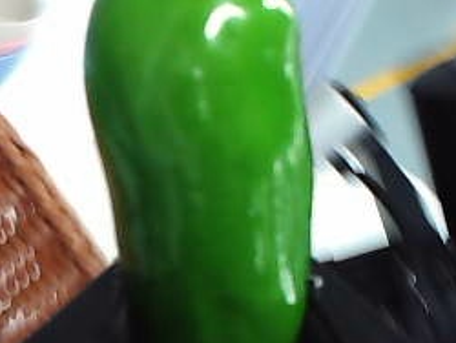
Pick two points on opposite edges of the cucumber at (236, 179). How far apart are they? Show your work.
Physical size ≈ 2.6 cm
Edge pixels: (109, 193), (313, 172)
Size in pixels = √((313 − 109)² + (193 − 172)²) = 205 px
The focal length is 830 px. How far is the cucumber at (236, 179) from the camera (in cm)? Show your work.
Depth = focal length × physical size ÷ size in pixels = 830 × 2.6 ÷ 205 = 10.5 cm
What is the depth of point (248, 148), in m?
0.10
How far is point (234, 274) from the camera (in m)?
0.10
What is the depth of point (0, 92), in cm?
73.3
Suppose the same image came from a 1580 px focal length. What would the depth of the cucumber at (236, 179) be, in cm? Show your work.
Depth = focal length × physical size ÷ size in pixels = 1580 × 2.6 ÷ 205 = 20.0 cm
